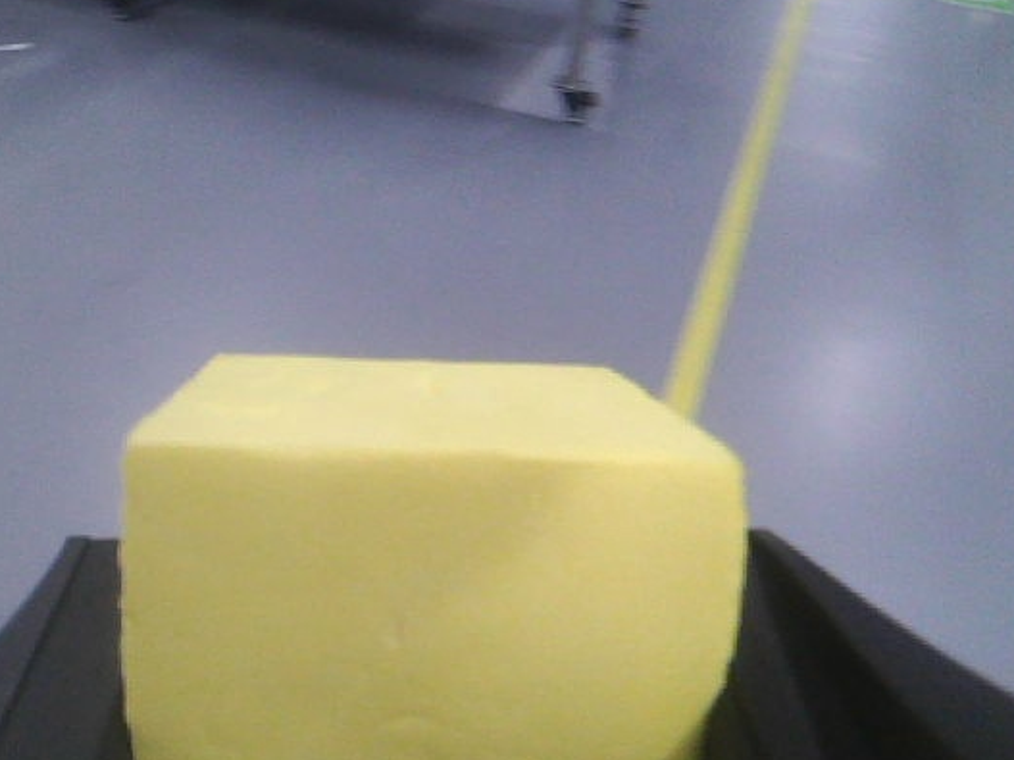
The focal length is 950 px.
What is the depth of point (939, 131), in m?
2.444
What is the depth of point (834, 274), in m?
1.944
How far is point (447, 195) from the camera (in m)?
2.122
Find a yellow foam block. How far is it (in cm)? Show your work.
Position in the image: (430, 583)
Edge pixels: (122, 593), (741, 593)
Size in pixels = 741 - 122 = 619 px
True size ~ 5.8 cm
Distance from the camera = focal length * true size / size in pixels = 950 * 5.8 / 619 = 8.9 cm
